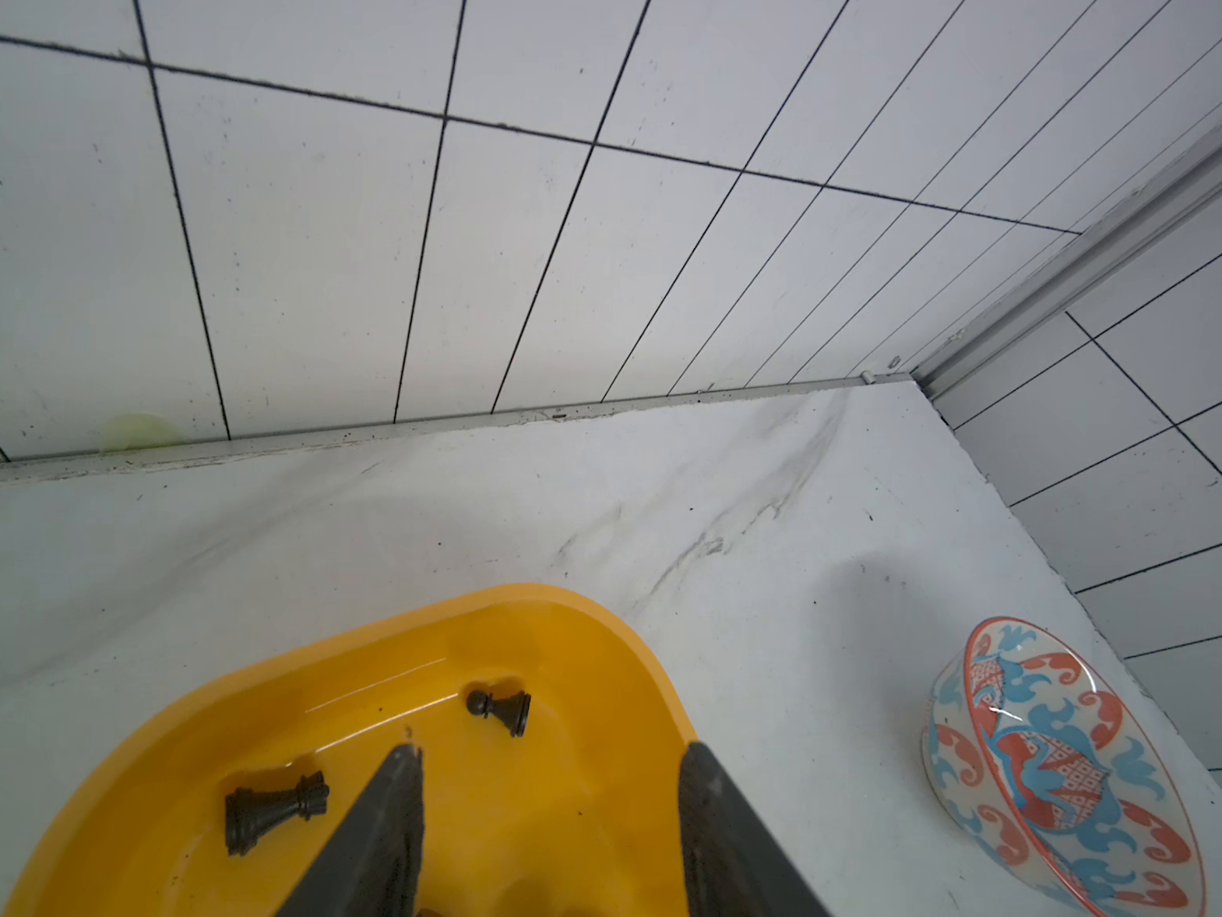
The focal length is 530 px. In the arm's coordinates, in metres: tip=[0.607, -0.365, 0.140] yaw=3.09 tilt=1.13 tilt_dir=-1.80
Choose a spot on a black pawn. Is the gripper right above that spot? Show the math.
Black pawn: pixel (499, 710)
Where the gripper would land: (422, 818)
Error right in the picture: about 0.022 m
Error up in the picture: about 0.032 m
Picture right, in the arm's axes = (cos(yaw), sin(yaw)) = (cos(3.09), sin(3.09)) = (-0.999, 0.052)
Picture up, in the arm's axes = (-sin(yaw), cos(yaw)) = (-0.052, -0.999)
Move = error right * picture right + error up * picture up = 0.022 * (-0.999, 0.052) + 0.032 * (-0.052, -0.999) = (-0.024, -0.031) m
Goal = tip + move = (0.607, -0.365) + (-0.024, -0.031) = (0.583, -0.396) m
Distance to move = sqrt((-0.024)^2 + (-0.031)^2) = 0.039 m
Lined up (within 0.02 m)? 0.039 >= 0.02, so no
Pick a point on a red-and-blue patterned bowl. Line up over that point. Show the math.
Red-and-blue patterned bowl: pixel (1060, 777)
Where the gripper would land: (422, 818)
Error right in the picture: about 0.312 m
Error up in the picture: about 0.023 m
Picture right, in the arm's axes = (cos(yaw), sin(yaw)) = (cos(3.09), sin(3.09)) = (-0.999, 0.052)
Picture up, in the arm's axes = (-sin(yaw), cos(yaw)) = (-0.052, -0.999)
Move = error right * picture right + error up * picture up = 0.312 * (-0.999, 0.052) + 0.023 * (-0.052, -0.999) = (-0.313, -0.007) m
Goal = tip + move = (0.607, -0.365) + (-0.313, -0.007) = (0.294, -0.372) m
Distance to move = sqrt((-0.313)^2 + (-0.007)^2) = 0.313 m
Lined up before moving (within 0.02 m)? 0.313 >= 0.02, so no
